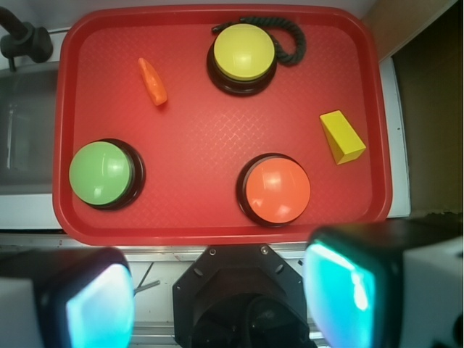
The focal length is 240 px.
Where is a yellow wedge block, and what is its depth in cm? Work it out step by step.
Position in the image: (341, 137)
Edge pixels: (334, 110), (352, 160)
Size in the image = √((352 − 334)² + (160 − 110)²) = 53 px
Actual size ≈ 6.9 cm
Distance = focal length × actual size / size in the image = 240 × 6.9 / 53 = 31.2 cm
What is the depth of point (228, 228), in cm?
29.8
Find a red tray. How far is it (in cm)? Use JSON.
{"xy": [196, 218], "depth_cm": 30.1}
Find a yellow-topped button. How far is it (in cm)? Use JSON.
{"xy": [243, 54], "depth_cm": 28.7}
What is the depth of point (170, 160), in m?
0.307
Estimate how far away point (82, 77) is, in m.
0.314
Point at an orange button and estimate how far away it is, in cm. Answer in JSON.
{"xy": [277, 189], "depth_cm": 26.1}
